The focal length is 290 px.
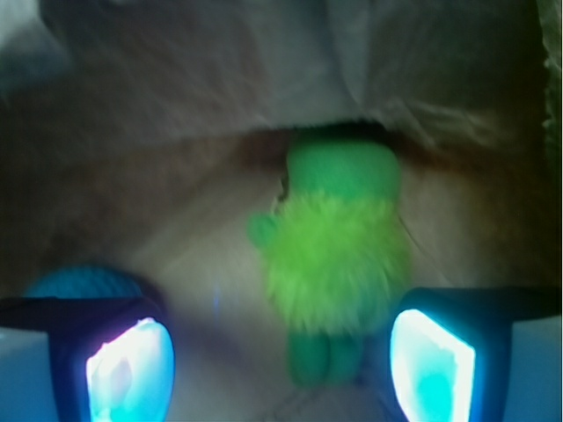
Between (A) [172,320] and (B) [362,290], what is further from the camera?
(A) [172,320]

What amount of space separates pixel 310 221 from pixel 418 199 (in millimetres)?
54

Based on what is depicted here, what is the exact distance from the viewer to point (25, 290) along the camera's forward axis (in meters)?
0.102

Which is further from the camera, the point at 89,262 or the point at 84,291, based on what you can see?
the point at 89,262

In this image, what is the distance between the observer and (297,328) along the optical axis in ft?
0.245

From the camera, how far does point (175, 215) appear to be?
0.113 m

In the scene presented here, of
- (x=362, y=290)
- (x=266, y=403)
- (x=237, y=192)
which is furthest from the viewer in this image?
(x=237, y=192)

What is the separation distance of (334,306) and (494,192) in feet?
0.255

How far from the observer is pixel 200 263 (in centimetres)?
10.9

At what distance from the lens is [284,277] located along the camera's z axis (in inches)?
2.95

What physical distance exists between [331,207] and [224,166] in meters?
0.055

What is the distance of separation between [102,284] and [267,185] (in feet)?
0.219

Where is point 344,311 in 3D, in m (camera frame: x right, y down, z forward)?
(0.019, 0.024, 0.070)

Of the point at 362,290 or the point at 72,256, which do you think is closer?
the point at 362,290

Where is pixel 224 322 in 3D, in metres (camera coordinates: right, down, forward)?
(-0.015, 0.038, 0.103)

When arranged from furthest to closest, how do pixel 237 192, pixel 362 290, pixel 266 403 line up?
pixel 237 192
pixel 266 403
pixel 362 290

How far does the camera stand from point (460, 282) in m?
0.103

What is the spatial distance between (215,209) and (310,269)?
0.178 feet

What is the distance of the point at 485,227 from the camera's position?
10.2 cm

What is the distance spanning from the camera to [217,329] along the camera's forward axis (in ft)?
0.335

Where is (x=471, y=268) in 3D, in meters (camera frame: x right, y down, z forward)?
(0.075, 0.020, 0.103)

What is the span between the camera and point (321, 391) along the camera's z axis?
3.74 inches

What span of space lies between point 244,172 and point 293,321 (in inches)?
2.49
